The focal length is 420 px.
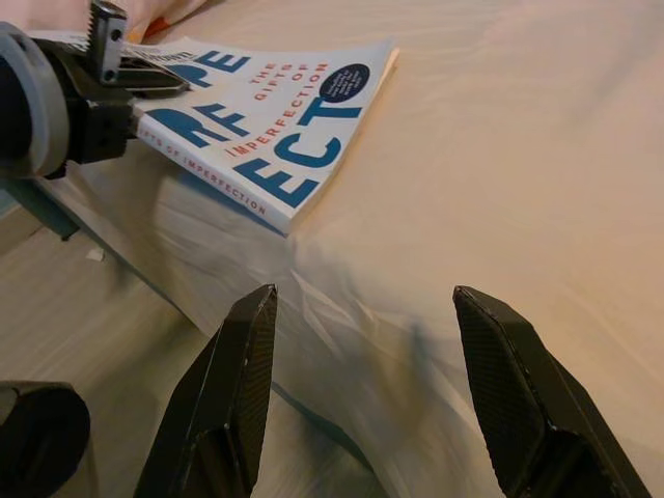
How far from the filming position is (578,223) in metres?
0.174

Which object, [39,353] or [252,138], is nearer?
[252,138]

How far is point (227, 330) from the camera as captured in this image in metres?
0.085

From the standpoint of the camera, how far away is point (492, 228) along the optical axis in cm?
18.1

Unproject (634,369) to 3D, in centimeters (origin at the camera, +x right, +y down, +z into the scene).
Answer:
(9.9, 4.1, 13.8)

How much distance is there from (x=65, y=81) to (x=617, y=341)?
24.6cm

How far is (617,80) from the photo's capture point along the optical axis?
228 mm

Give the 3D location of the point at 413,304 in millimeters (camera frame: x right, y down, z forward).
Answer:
(33, 25, 171)

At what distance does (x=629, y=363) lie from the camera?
139 millimetres

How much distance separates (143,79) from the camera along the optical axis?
0.753 feet

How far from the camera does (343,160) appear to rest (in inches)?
9.00

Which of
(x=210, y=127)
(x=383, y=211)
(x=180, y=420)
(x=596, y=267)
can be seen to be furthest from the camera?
(x=210, y=127)

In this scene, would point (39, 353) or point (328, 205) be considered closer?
point (328, 205)

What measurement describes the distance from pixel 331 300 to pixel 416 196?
0.210 feet

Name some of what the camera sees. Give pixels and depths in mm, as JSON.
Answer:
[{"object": "book", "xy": [279, 131], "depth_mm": 252}]

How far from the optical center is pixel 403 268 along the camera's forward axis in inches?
7.05

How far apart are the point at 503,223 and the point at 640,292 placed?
5.5cm

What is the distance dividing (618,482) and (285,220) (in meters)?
0.161
